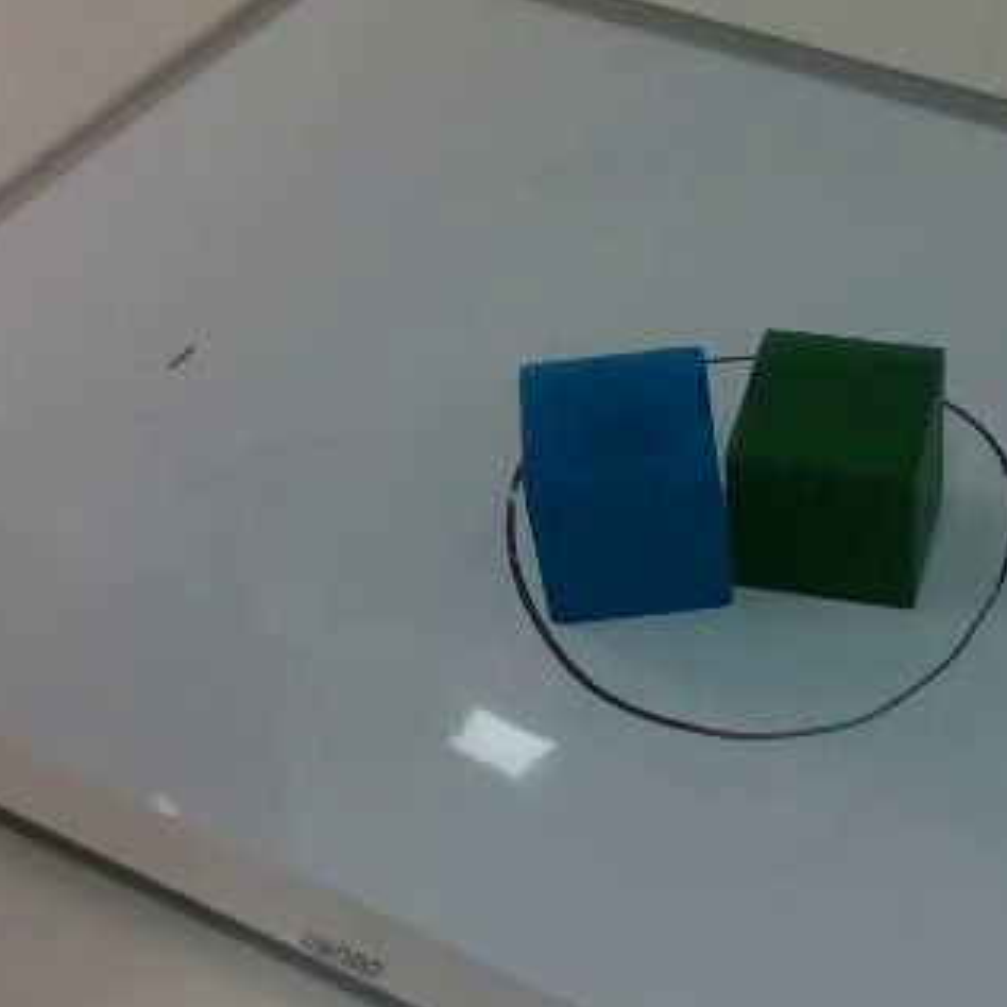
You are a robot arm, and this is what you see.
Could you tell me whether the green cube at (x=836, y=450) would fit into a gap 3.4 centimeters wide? No.
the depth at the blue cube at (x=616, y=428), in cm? 49 centimeters.
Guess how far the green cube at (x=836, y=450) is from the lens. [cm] 48 centimeters.
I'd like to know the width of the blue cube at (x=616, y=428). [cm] 5 centimeters.
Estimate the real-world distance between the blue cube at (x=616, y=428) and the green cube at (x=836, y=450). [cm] 6 centimeters.
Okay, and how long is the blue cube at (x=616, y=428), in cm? 7 centimeters.
